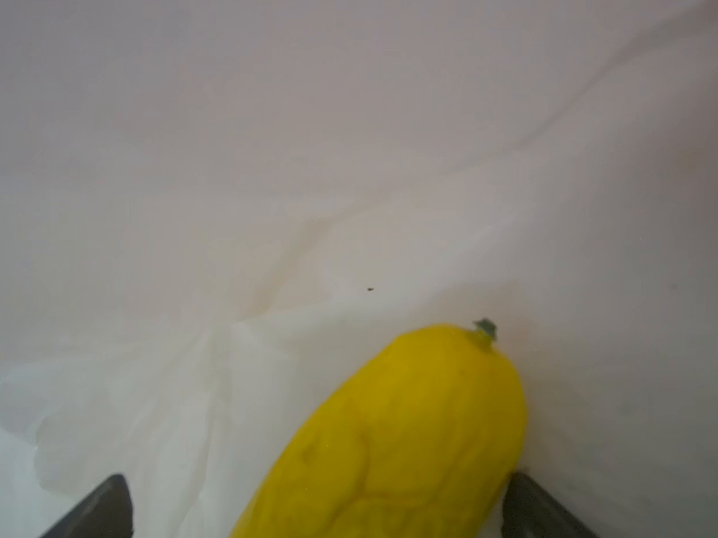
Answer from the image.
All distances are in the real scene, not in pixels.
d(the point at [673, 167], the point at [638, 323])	4.0 cm
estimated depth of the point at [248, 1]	23.6 cm
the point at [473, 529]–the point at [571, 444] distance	3.3 cm
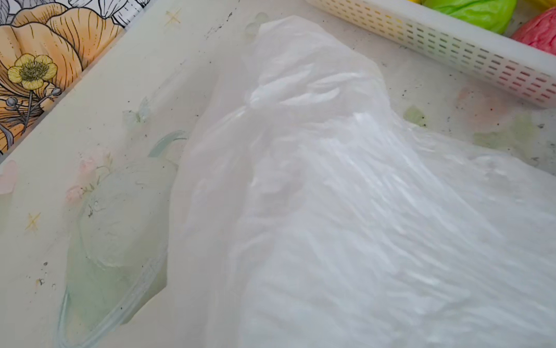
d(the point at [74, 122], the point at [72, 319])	24.7 cm
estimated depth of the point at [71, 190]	44.2 cm
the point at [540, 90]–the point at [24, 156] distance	61.1 cm
